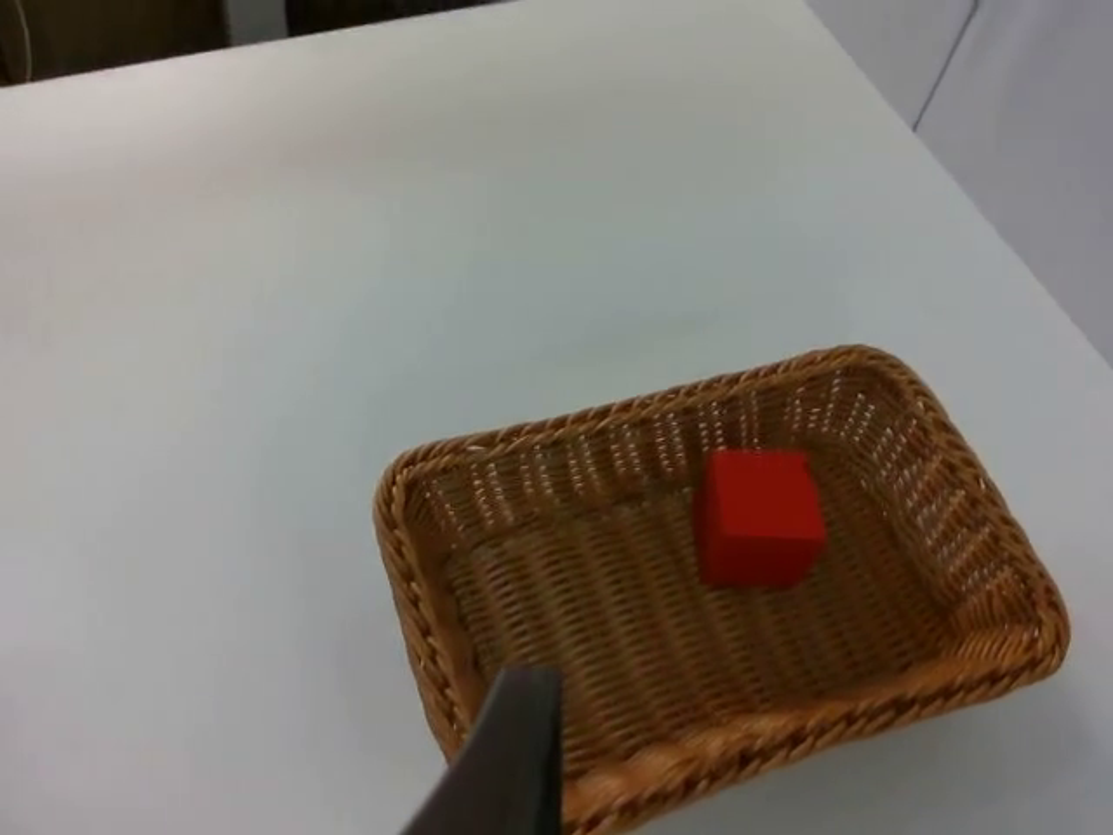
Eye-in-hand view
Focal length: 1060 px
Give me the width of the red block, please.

6.3 centimeters

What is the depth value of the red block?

49.3 centimeters

